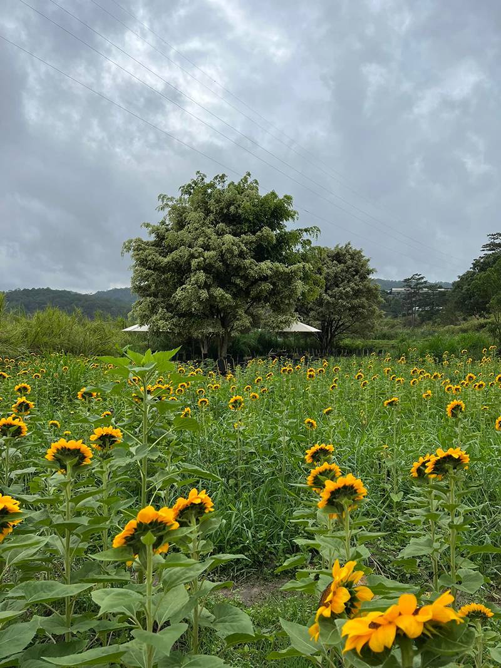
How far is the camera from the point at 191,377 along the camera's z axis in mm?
1745

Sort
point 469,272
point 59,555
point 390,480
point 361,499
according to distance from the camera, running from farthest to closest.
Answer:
point 469,272, point 390,480, point 59,555, point 361,499

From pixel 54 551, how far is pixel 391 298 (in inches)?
2735

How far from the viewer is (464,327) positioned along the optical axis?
28.0 metres

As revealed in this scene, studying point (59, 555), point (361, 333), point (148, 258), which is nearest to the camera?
point (59, 555)

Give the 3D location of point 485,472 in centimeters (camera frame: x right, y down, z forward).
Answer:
(168, 100, 324)

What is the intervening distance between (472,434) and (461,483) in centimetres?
101

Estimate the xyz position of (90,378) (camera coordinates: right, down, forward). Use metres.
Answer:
(-2.14, 0.60, 6.05)

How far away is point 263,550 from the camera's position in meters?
2.65

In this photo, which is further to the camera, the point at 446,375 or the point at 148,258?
the point at 148,258

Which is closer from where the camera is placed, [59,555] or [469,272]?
[59,555]

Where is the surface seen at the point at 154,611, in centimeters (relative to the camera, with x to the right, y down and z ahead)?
(-20, 58, 94)

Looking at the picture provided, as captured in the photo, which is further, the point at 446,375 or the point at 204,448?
the point at 446,375

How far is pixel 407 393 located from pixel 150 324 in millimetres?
10392

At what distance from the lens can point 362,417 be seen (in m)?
4.29

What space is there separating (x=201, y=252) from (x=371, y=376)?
29.1 feet

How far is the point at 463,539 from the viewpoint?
2570 millimetres

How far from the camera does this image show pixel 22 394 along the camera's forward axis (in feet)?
10.7

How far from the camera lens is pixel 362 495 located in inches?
48.1

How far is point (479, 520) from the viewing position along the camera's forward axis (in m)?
2.66

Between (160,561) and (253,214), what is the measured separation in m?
15.0

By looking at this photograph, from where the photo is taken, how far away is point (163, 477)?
1635mm

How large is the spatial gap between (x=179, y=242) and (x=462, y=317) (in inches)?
1257
